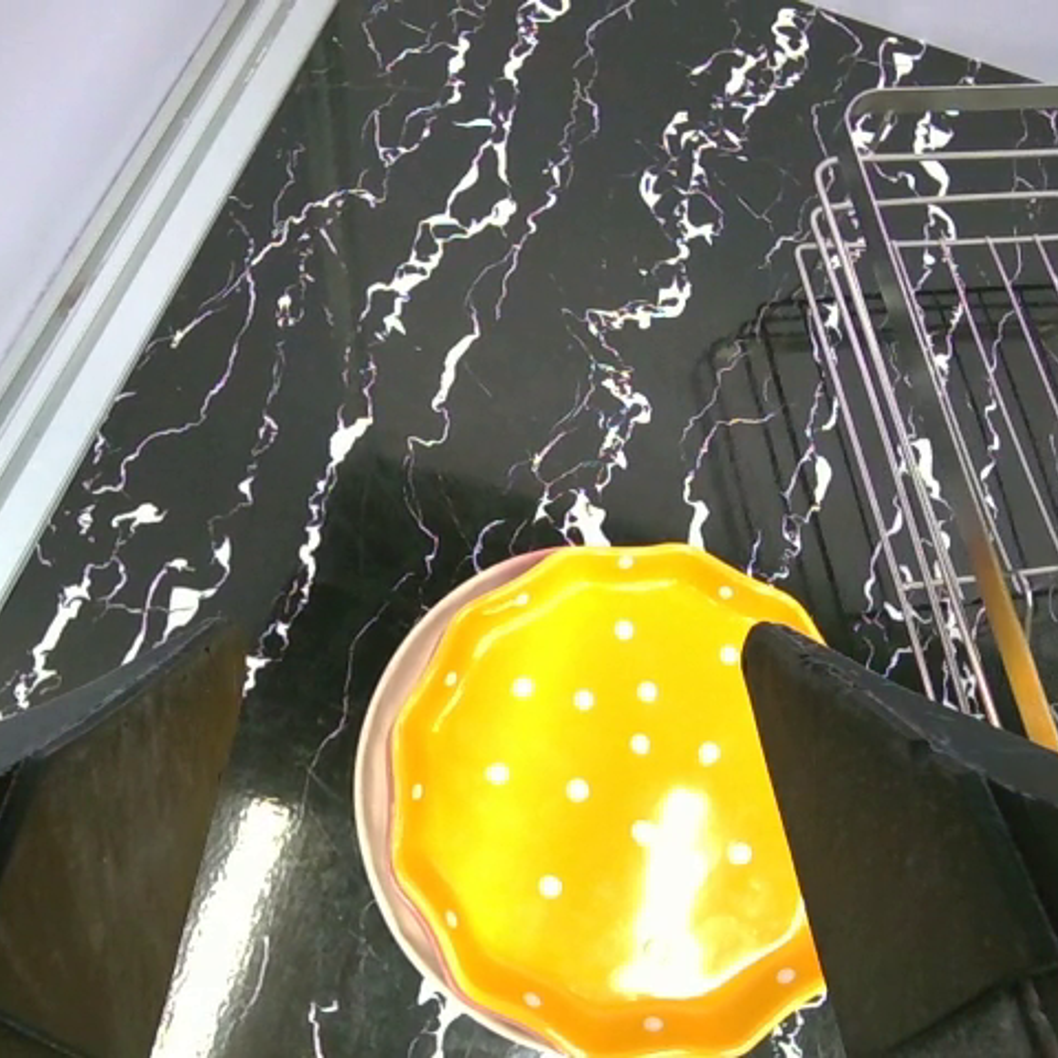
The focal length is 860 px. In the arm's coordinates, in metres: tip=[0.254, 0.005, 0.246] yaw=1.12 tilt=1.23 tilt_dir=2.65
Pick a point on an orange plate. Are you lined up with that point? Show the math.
Orange plate: pixel (609, 838)
Going straight down, the gripper lands at: (449, 771)
Error right in the picture ≈ 0.064 m
Error up in the picture ≈ -0.025 m
Picture right, in the arm's axes = (cos(yaw), sin(yaw)) = (cos(1.12), sin(1.12)) = (0.436, 0.900)
Picture up, in the arm's axes = (-sin(yaw), cos(yaw)) = (-0.900, 0.436)
Move = error right * picture right + error up * picture up = 0.064 * (0.436, 0.900) + (-0.025) * (-0.900, 0.436) = (0.050, 0.047) m
Goal = tip + move = (0.254, 0.005) + (0.050, 0.047) = (0.304, 0.052) m
Distance to move = sqrt(0.050^2 + 0.047^2) = 0.069 m
Lined up (within 0.02 m)? 0.069 >= 0.02, so no
